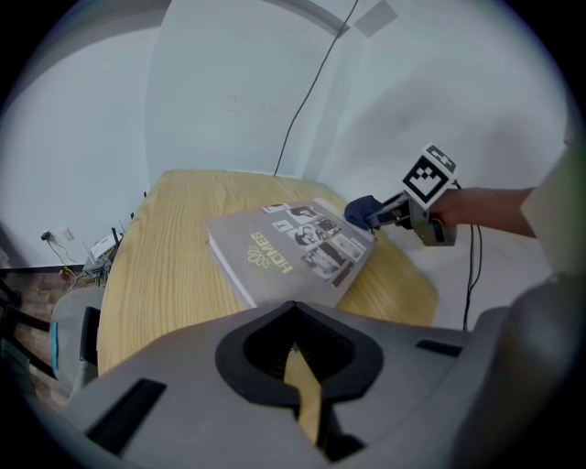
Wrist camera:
- book pixel: (294, 246)
- measured depth of the surface at (349, 327): 6.4 cm
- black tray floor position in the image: Not visible
- camera depth of the surface at (259, 212): 20.6 cm
